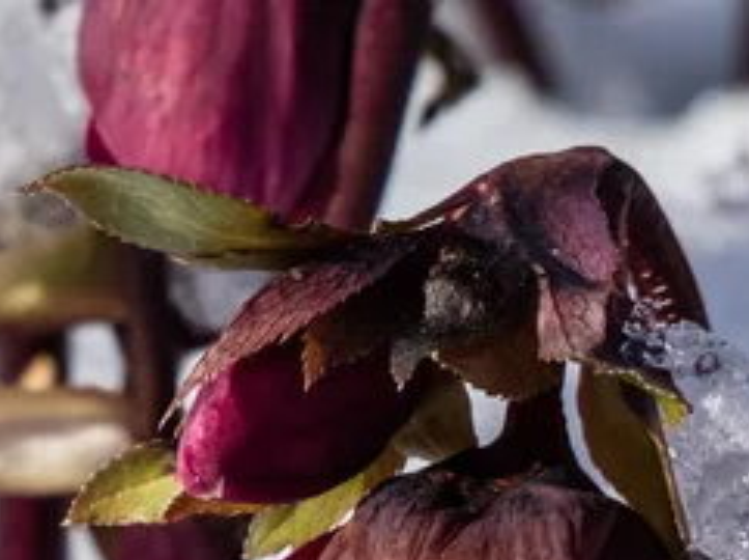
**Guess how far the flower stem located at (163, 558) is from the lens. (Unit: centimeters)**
46.1

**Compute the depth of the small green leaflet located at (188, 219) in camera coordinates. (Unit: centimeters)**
35.0

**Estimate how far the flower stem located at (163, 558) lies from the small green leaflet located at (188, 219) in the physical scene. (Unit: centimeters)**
11.5

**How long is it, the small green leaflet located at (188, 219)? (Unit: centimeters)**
2.8

